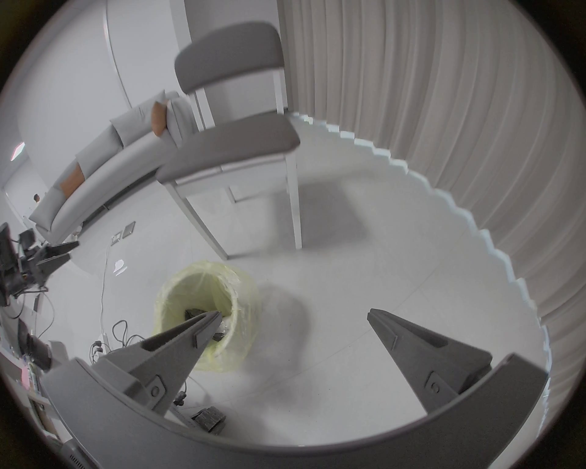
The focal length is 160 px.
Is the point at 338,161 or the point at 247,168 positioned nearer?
the point at 247,168

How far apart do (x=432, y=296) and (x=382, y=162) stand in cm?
99.9

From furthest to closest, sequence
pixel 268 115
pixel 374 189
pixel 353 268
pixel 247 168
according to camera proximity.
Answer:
pixel 374 189
pixel 353 268
pixel 268 115
pixel 247 168

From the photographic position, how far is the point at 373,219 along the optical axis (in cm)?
72.7

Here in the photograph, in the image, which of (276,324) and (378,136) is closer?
(276,324)

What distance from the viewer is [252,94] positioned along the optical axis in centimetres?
168.8

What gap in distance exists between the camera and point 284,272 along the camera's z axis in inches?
24.07

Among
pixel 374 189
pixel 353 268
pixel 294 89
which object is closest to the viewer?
pixel 353 268

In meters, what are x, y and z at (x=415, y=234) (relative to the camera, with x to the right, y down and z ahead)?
(0.603, -0.001, 0.649)

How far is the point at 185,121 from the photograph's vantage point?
3.475ft

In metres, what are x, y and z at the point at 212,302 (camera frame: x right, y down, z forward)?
(-0.237, 0.200, 0.422)

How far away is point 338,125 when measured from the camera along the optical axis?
143.4 cm

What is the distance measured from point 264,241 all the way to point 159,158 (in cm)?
142.6

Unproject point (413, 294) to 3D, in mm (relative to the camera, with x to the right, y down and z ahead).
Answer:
(468, 228, 497)

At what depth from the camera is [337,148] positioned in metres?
1.204

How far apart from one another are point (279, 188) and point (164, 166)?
25.87 inches

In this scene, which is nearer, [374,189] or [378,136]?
[374,189]

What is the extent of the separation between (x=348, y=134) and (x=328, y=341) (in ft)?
5.581

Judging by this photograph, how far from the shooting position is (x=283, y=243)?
0.692 meters

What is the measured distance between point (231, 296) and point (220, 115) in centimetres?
243.1

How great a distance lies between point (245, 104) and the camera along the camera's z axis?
69.38 inches

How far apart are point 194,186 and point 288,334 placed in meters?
0.532

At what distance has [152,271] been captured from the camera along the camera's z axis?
65.6 cm
